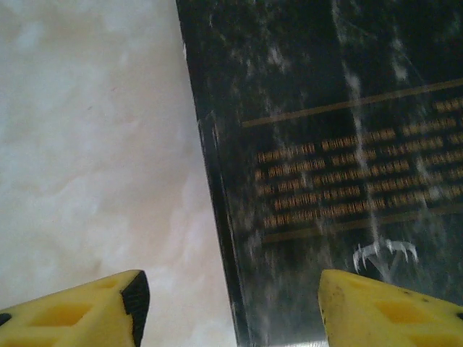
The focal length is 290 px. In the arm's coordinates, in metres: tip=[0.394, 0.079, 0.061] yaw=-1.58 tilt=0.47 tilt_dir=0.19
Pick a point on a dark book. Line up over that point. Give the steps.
Dark book: pixel (328, 101)
Going straight down, the gripper lands at: (240, 254)
Gap right in the picture ≈ 0.039 m
Gap up in the picture ≈ 0.069 m
Picture right, in the arm's axes = (cos(yaw), sin(yaw)) = (cos(-1.58), sin(-1.58)) = (-0.009, -1.000)
Picture up, in the arm's axes = (-sin(yaw), cos(yaw)) = (1.000, -0.009)
Move = gap right · picture right + gap up · picture up = 0.039 · (-0.009, -1.000) + 0.069 · (1.000, -0.009) = (0.069, -0.040) m
Target = tip + move = (0.394, 0.079) + (0.069, -0.040) = (0.463, 0.039) m
Distance to move = √(0.069² + (-0.040)²) = 0.080 m
Lined up before moving (within 0.02 m)? 0.080 ≥ 0.02, so no
